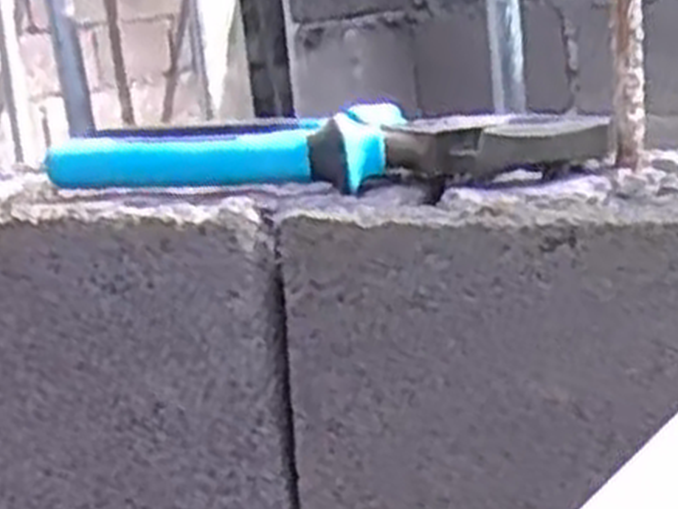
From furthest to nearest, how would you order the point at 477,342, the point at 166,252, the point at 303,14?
1. the point at 303,14
2. the point at 166,252
3. the point at 477,342

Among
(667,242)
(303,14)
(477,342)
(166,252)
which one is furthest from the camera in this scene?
(303,14)

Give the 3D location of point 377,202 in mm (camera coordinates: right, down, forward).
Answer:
(15, -20, 457)

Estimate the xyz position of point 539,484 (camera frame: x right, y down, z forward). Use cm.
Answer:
(7.0, 8.0, 41.4)

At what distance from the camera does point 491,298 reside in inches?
16.03

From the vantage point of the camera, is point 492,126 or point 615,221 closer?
point 615,221

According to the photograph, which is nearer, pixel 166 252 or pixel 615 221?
pixel 615 221

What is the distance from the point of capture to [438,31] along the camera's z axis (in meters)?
2.30

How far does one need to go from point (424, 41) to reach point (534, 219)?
6.391 feet

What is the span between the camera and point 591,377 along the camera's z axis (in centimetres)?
39.6

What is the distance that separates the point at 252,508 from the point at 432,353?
0.11 metres

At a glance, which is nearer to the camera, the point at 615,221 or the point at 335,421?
the point at 615,221

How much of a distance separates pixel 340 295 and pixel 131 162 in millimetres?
118

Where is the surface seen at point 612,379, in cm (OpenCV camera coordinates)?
(9.0, 4.1, 39.2)

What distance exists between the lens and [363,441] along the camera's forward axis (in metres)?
0.45

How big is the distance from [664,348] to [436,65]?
1.98 m

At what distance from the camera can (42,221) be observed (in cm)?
49.4

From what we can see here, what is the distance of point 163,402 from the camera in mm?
486

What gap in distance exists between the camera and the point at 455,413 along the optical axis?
0.42 metres

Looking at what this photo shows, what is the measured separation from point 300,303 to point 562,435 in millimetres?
108

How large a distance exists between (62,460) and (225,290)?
0.12m

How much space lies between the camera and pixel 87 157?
0.50 metres

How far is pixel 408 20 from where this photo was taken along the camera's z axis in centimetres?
228.1
